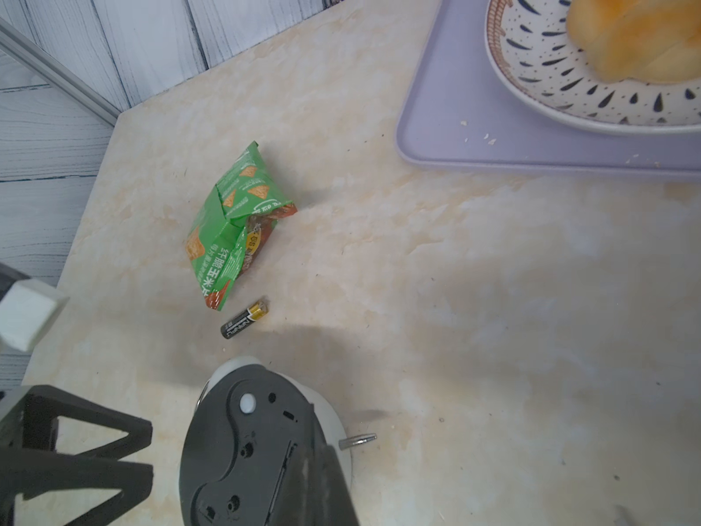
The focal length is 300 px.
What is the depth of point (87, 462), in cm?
14.9
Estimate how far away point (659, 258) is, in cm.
15.8
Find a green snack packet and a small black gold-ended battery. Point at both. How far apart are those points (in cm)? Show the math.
Green snack packet: pixel (245, 204), depth ≈ 24.5 cm
Small black gold-ended battery: pixel (257, 309), depth ≈ 26.7 cm
Difference in the image plane ≈ 8.3 cm
Depth difference = 26.7 - 24.5 = 2.2 cm
Distance = sqrt(difference in the image plane^2 + depth difference^2) = sqrt(8.3^2 + 2.2^2) = 8.6 cm
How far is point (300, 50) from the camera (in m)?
0.364
